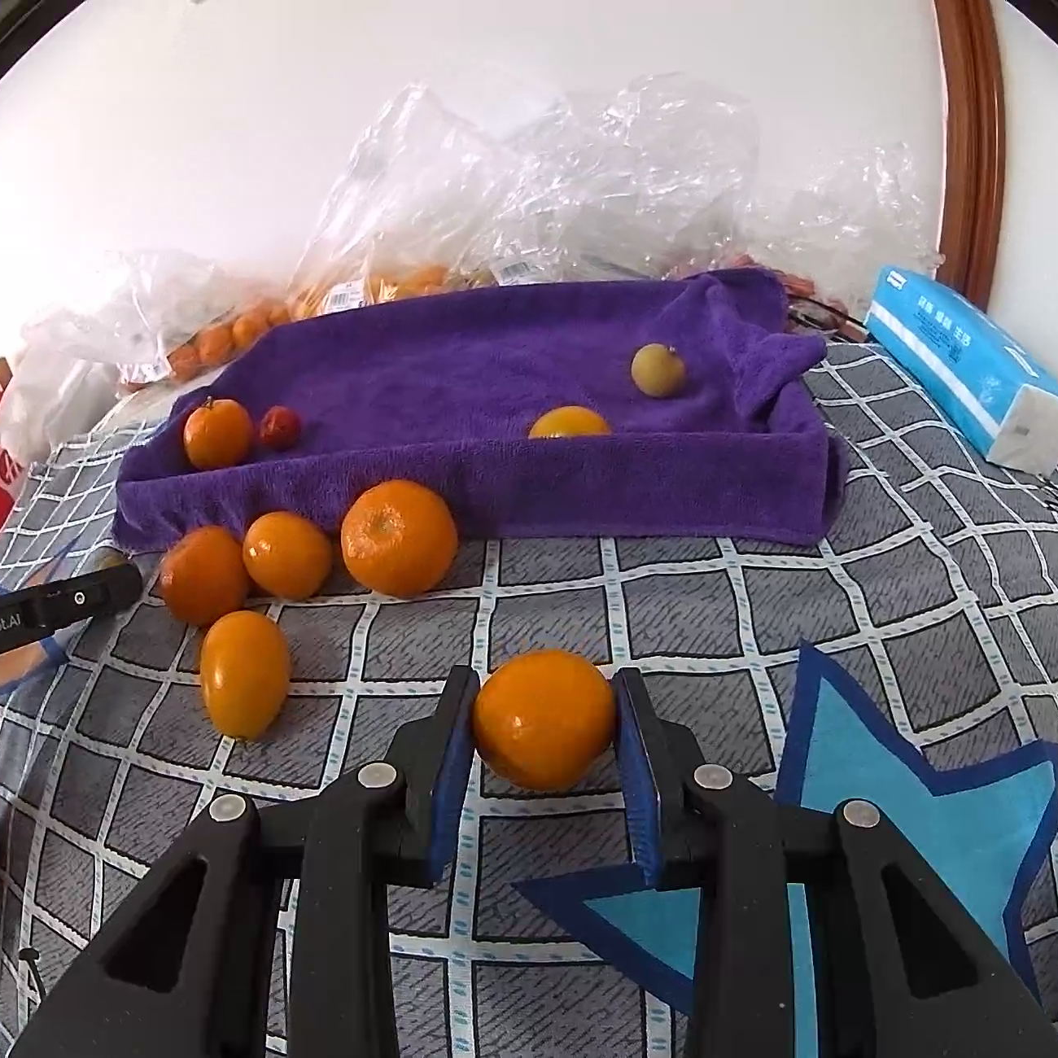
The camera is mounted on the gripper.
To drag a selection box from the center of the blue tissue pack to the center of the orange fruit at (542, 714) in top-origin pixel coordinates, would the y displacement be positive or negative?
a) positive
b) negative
a
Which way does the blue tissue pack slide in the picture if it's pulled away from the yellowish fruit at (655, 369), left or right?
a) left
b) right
b
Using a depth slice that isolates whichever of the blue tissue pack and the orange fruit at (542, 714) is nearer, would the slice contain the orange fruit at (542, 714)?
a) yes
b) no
a
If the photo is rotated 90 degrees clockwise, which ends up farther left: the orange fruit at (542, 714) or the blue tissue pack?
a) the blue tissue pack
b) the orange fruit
b
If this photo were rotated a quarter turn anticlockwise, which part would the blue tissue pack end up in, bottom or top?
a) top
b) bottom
a
